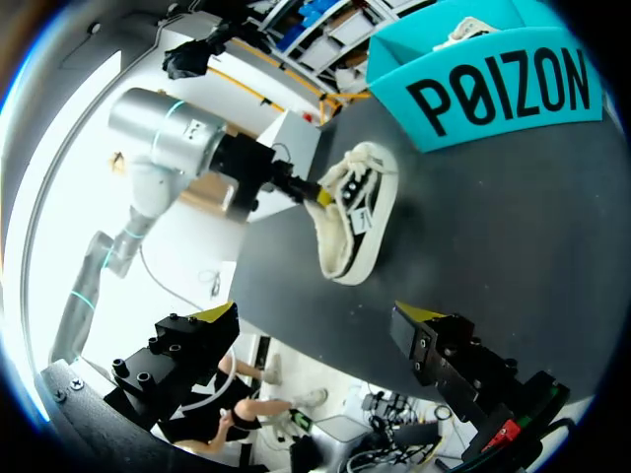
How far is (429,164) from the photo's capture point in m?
0.289

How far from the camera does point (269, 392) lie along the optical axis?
1423 mm

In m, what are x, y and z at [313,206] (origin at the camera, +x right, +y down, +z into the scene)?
(-0.004, -0.042, 0.326)

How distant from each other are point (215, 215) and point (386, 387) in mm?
1635

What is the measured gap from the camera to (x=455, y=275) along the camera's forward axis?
8.10 inches

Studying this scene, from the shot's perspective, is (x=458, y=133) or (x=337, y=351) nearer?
(x=458, y=133)

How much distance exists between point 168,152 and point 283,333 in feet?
1.328

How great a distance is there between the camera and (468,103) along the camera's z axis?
6.96 inches

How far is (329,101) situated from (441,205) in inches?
92.20

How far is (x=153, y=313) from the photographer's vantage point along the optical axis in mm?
1143

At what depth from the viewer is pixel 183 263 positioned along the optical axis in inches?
53.67

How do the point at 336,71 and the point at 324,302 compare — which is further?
the point at 336,71

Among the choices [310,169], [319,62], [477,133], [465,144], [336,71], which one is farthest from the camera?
[336,71]

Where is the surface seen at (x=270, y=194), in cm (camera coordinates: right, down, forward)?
(-12.2, -10.5, 55.5)

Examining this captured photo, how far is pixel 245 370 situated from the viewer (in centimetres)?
134.8

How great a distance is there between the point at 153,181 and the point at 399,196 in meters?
0.380

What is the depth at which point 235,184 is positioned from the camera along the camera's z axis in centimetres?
25.9

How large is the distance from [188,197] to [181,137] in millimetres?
1372

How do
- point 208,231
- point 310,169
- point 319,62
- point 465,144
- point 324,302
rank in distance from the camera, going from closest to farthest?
point 465,144, point 324,302, point 310,169, point 208,231, point 319,62

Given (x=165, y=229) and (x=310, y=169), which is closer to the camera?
(x=310, y=169)

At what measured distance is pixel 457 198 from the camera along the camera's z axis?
0.234m

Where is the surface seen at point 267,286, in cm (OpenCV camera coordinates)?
(-13.0, 14.3, 54.5)

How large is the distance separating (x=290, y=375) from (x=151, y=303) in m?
1.208
